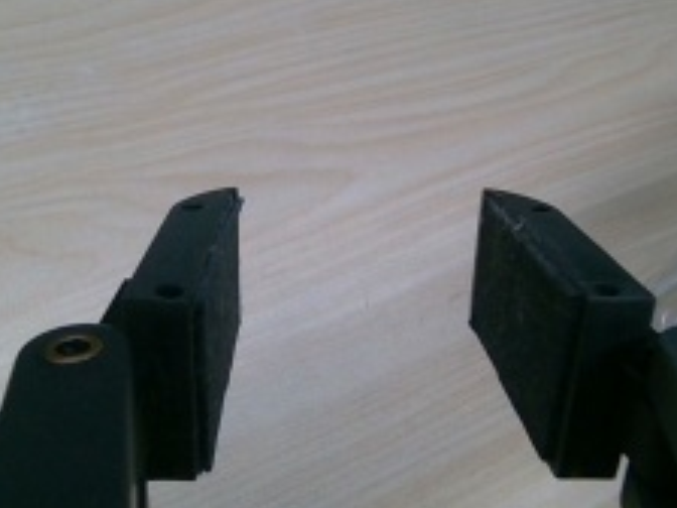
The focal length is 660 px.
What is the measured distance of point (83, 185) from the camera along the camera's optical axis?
0.215 m

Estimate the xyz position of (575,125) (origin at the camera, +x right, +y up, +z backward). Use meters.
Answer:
(0.103, 0.056, -0.288)

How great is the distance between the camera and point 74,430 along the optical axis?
2.37 inches

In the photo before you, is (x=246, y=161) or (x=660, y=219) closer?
(x=246, y=161)

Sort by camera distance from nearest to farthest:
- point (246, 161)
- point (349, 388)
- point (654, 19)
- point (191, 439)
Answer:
point (191, 439) < point (349, 388) < point (246, 161) < point (654, 19)

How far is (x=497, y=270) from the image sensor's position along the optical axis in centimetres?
11.0

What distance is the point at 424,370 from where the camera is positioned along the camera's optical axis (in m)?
0.200

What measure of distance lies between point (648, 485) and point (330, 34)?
25.1 centimetres

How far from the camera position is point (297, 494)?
0.171 meters

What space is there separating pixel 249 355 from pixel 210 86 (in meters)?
0.118

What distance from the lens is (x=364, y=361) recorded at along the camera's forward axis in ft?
0.650

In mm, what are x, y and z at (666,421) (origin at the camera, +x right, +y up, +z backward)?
(36, -18, -73)

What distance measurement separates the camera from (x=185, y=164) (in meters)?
0.230

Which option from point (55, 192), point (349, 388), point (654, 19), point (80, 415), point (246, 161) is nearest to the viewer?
point (80, 415)

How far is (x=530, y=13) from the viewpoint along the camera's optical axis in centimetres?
33.7

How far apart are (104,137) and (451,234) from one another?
12.8 cm

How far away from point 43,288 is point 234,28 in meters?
0.147

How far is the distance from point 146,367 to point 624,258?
0.691 feet

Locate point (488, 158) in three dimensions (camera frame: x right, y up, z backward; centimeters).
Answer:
(5.9, 3.8, -26.3)

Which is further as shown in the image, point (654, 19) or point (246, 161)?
point (654, 19)

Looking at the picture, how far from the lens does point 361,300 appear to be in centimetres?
21.1

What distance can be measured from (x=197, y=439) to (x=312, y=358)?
112mm

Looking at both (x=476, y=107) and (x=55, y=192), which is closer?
(x=55, y=192)
